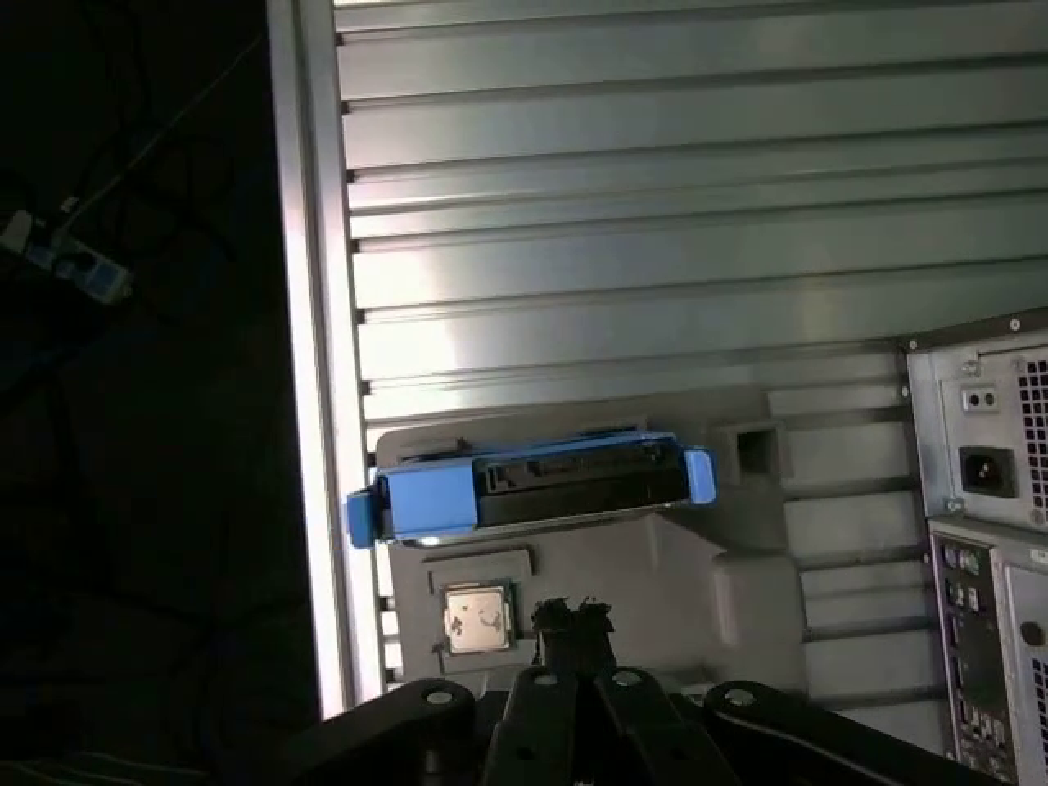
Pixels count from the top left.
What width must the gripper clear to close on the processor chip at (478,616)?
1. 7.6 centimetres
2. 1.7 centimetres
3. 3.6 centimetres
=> 3
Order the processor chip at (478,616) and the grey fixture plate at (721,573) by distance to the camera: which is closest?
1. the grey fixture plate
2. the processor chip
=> 1
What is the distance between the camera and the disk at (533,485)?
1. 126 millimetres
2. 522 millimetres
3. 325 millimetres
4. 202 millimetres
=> 4
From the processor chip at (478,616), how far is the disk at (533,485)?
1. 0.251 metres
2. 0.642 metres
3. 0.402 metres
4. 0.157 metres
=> 4
